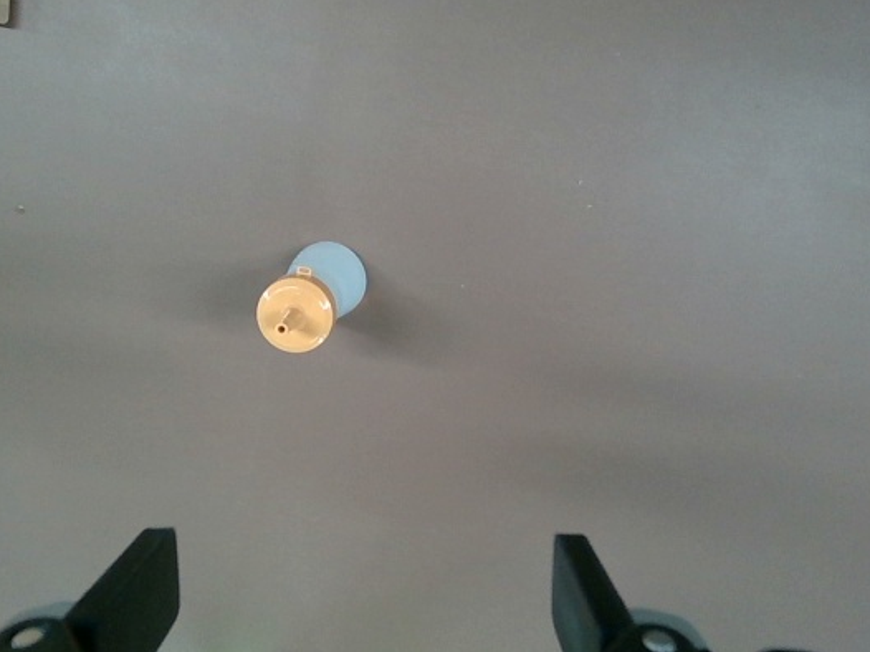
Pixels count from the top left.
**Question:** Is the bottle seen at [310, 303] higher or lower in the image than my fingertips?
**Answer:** higher

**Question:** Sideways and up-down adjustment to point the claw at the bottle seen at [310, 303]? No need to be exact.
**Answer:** 56 millimetres left / 35 millimetres up

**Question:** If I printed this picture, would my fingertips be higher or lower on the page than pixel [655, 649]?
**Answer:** higher

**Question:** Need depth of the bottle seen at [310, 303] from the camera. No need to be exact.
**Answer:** approximately 436 millimetres

